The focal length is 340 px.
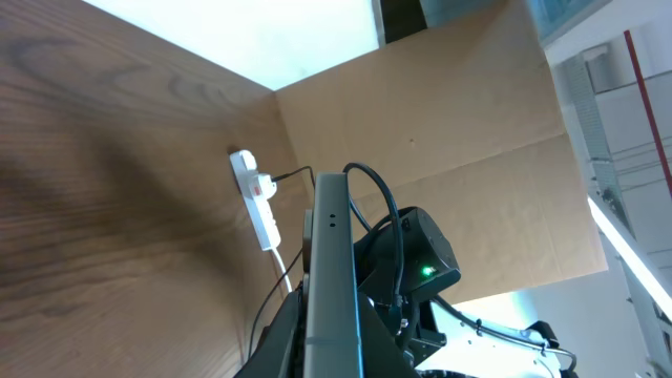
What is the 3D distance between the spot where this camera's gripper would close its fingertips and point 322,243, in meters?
0.019

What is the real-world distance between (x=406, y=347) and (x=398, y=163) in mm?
783

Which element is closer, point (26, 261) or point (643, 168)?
point (26, 261)

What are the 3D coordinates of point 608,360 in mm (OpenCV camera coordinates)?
(2553, 1623, 3198)

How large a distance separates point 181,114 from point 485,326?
0.535 metres

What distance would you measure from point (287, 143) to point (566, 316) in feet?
11.404

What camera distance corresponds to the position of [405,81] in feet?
3.293

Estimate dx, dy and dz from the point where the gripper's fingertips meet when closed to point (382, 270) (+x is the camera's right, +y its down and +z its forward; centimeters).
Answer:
(3.4, 2.7, 15.9)

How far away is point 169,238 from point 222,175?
0.668 feet

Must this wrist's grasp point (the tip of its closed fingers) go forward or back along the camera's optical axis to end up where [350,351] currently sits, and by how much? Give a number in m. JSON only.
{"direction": "back", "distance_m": 0.027}

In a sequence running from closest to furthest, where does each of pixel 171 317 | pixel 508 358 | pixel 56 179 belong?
pixel 56 179
pixel 508 358
pixel 171 317

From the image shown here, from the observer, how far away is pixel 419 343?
0.979 feet

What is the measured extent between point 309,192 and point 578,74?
312.6cm

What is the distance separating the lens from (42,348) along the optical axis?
0.274 meters

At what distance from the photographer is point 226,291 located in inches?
21.05

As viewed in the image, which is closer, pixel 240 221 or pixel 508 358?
pixel 508 358

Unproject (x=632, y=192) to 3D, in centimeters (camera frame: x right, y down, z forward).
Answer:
(254.6, 2.9, 292.5)

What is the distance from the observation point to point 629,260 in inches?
108.12

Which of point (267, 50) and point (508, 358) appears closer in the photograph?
point (508, 358)

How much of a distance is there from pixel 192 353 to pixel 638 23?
3660 mm

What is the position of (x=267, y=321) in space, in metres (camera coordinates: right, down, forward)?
(-0.132, 0.245, 0.628)

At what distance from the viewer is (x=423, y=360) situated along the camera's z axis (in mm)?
305

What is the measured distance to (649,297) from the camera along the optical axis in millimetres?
2920

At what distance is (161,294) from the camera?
1.340ft

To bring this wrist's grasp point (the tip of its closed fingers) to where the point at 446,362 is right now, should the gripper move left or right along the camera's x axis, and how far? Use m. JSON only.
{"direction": "right", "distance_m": 0.103}

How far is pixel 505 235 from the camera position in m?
0.996

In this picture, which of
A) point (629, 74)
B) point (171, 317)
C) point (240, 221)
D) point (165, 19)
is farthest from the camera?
point (629, 74)
